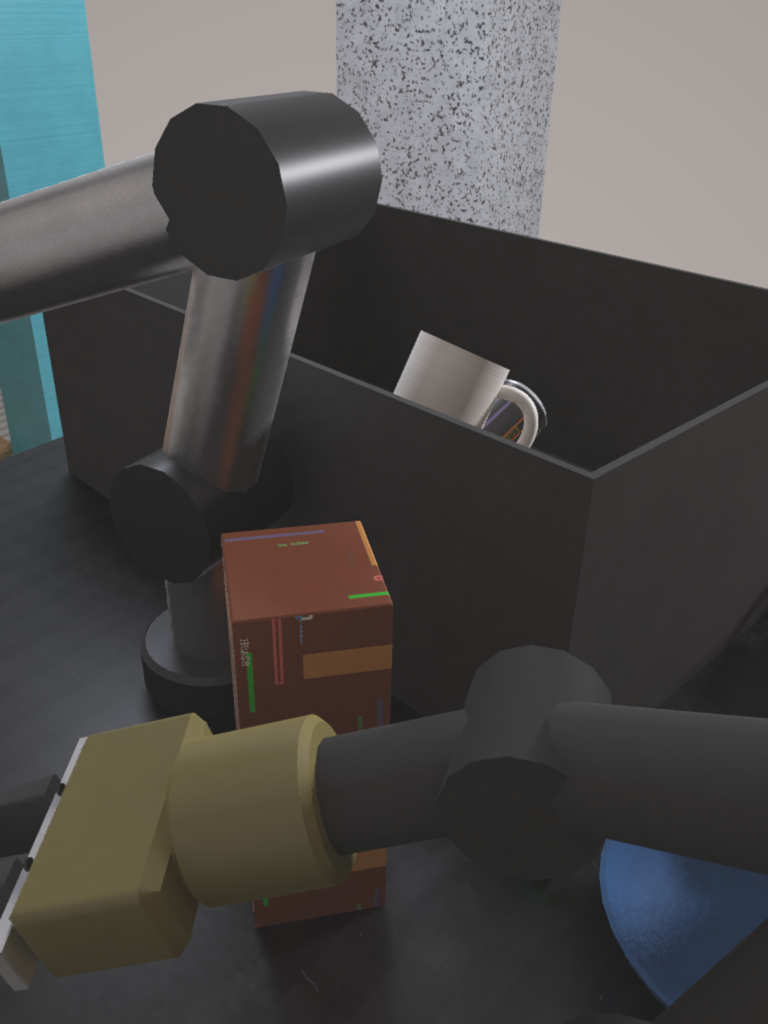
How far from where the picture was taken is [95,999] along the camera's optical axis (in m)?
0.44

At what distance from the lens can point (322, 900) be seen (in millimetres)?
477

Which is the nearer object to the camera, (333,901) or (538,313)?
(333,901)

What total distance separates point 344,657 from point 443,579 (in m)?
0.17

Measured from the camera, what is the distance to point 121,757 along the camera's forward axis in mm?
348

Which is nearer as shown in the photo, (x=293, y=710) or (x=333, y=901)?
(x=293, y=710)

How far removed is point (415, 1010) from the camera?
439mm

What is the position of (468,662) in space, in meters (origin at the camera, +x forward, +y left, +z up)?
(0.565, -0.052, -0.093)

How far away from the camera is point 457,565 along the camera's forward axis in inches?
21.36

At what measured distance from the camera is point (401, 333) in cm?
108.2

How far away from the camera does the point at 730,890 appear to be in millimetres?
497

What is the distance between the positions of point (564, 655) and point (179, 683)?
0.35m

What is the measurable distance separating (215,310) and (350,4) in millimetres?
2699

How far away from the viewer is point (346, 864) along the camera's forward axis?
0.32 meters

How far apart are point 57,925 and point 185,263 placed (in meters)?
0.32

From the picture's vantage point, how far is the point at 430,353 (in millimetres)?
625

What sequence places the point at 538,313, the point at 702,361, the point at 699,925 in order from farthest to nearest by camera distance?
the point at 538,313
the point at 702,361
the point at 699,925

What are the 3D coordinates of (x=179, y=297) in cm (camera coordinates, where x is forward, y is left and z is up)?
(93.8, 20.9, 22.0)

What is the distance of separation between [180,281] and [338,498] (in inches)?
17.07

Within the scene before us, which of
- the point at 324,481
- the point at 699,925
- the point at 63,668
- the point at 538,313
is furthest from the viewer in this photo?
the point at 538,313

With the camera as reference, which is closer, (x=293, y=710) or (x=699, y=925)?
(x=293, y=710)

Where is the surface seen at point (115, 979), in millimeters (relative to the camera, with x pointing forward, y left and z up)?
(451, 132, -230)

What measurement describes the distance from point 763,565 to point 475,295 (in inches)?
17.46
